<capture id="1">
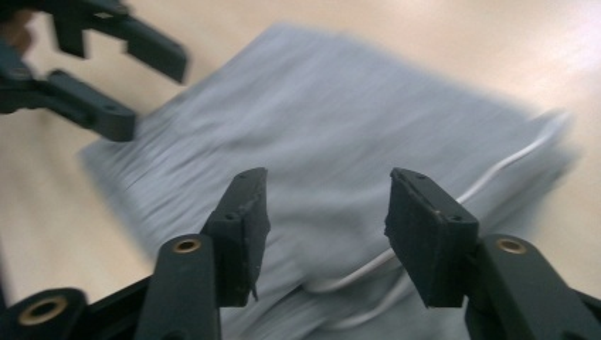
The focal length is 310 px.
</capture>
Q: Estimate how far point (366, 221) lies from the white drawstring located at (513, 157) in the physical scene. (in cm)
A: 9.3
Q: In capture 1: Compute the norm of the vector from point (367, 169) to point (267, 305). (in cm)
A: 9.6
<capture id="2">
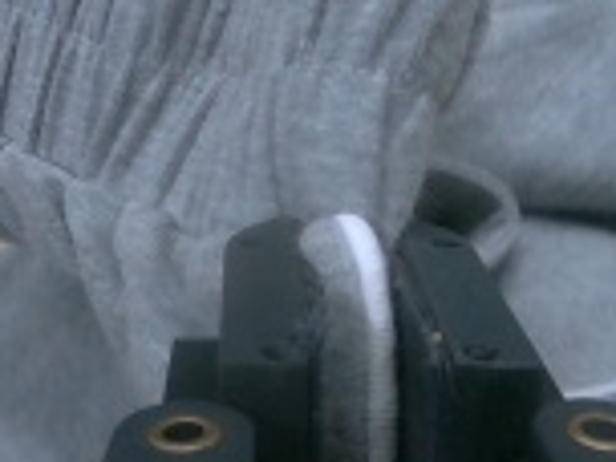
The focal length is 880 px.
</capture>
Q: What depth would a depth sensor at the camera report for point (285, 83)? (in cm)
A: 13.0
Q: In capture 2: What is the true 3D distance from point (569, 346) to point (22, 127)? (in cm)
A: 12.0
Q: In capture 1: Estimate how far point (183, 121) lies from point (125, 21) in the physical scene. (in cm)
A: 7.5
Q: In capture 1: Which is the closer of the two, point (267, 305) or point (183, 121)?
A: point (267, 305)
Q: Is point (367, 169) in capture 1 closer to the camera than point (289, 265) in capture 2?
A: no
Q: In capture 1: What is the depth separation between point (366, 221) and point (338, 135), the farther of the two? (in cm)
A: 3.4
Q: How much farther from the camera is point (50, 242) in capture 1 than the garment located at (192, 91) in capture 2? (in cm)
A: 2.6
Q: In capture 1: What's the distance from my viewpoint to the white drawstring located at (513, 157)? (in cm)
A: 17.5
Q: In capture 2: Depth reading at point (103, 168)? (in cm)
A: 16.0
